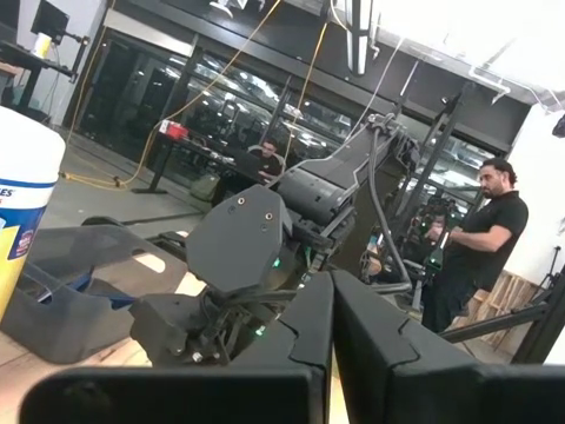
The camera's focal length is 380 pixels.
### If you stretched a string from point (52, 108) straight to point (174, 71), how long would it be (metres)? Tell me briefly.
It comes to 1.34 m.

### Answer this for the image: point (268, 154) closer to the camera than point (174, 71)?
yep

### Does the camera see point (239, 39) at a greater distance than point (482, 58)?
yep

